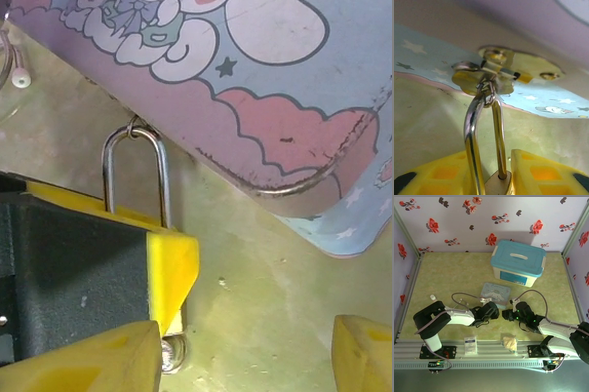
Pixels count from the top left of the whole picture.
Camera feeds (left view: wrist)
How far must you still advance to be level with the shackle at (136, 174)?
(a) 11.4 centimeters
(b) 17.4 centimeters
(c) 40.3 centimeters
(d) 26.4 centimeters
(a) 11.4 centimeters

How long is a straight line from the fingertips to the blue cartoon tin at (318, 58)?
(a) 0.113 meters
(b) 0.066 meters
(b) 0.066 meters

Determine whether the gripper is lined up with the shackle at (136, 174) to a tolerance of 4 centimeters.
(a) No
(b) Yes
(a) No

